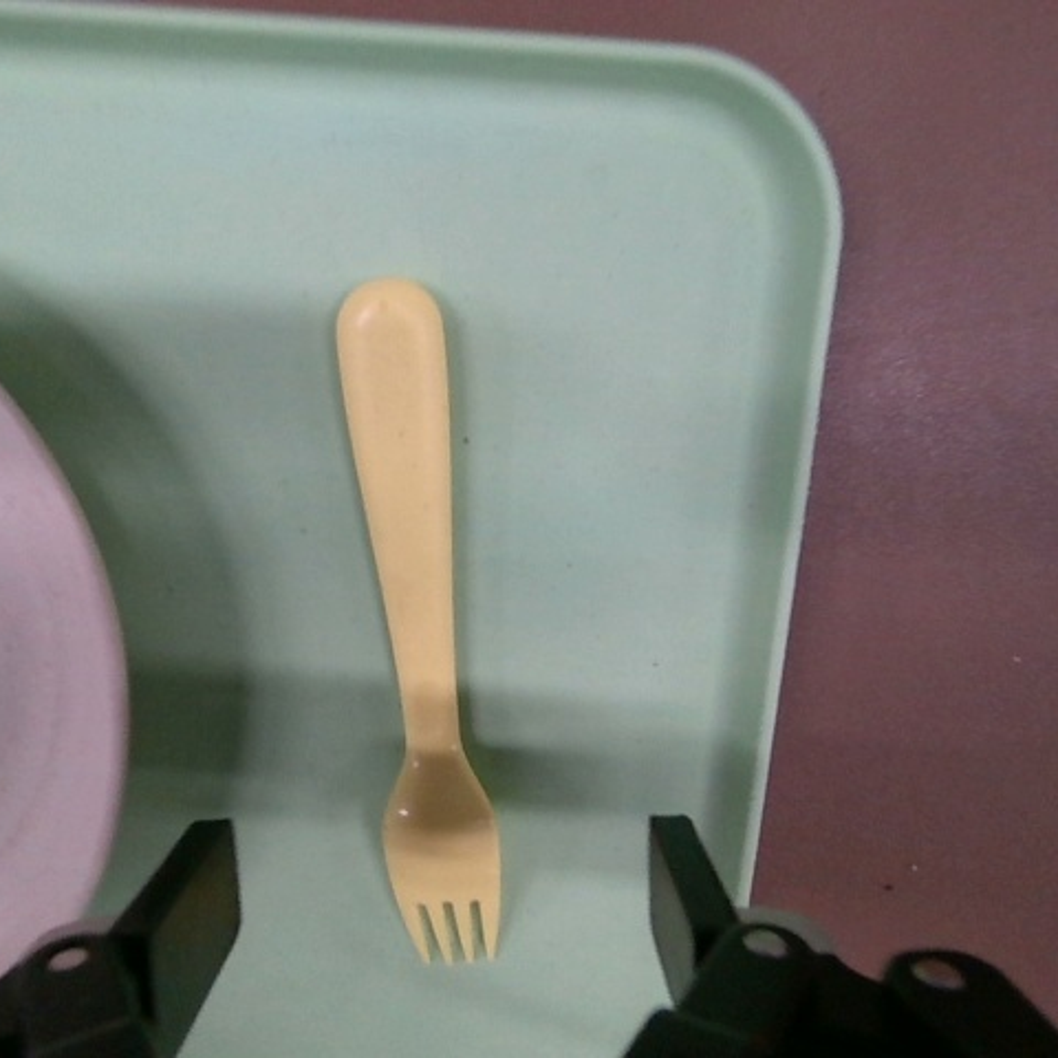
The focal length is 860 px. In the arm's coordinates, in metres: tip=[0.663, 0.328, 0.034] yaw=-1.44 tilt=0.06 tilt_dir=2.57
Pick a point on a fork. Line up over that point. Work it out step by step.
Fork: pixel (437, 827)
Spot straight below the gripper: (452, 789)
Offset right in the picture ≈ -0.004 m
Offset up in the picture ≈ -0.008 m
Picture right, in the arm's axes = (cos(yaw), sin(yaw)) = (cos(-1.44), sin(-1.44)) = (0.130, -0.991)
Picture up, in the arm's axes = (-sin(yaw), cos(yaw)) = (0.991, 0.130)
Move = offset right · picture right + offset up · picture up = -0.004 · (0.130, -0.991) + (-0.008) · (0.991, 0.130) = (-0.008, 0.003) m
Target = tip + move = (0.663, 0.328) + (-0.008, 0.003) = (0.655, 0.331) m
Length of the move = √((-0.008)² + 0.003²) = 0.009 m
Lined up before the move (within 0.02 m)? 0.009 < 0.02, so yes
